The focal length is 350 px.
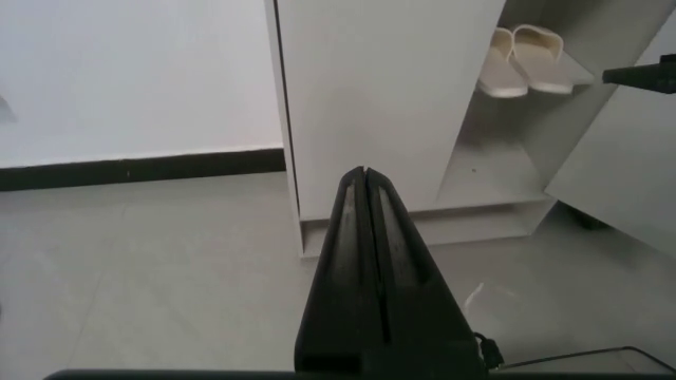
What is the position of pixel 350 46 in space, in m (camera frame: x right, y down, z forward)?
(0.017, -0.174, 0.402)

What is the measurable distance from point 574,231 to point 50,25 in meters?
1.167

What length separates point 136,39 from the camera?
628 millimetres

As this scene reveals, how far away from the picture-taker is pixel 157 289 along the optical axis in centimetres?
70.0

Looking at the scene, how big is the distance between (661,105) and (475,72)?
0.294 m

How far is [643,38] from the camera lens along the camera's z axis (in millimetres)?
484

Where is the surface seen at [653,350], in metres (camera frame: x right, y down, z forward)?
(0.620, 0.305, 0.661)

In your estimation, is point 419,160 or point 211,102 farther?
point 211,102

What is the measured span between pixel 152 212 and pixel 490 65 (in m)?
0.770

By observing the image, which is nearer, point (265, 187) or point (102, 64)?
point (102, 64)

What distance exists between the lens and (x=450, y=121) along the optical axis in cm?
51.3

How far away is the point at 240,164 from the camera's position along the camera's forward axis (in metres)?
0.852

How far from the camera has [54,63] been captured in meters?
0.640

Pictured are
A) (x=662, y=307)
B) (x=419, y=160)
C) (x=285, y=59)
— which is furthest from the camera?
(x=662, y=307)

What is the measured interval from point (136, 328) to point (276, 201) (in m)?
0.384

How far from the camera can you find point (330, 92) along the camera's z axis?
443mm

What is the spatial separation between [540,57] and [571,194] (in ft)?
0.883

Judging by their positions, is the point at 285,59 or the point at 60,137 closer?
the point at 285,59

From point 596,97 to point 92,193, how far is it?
1.076 meters

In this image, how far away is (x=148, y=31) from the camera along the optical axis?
62.0 centimetres

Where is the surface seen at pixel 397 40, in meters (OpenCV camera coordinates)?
(0.073, -0.183, 0.406)

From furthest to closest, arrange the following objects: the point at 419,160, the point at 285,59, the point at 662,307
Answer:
the point at 662,307 > the point at 419,160 > the point at 285,59

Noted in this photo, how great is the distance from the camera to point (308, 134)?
1.605 feet
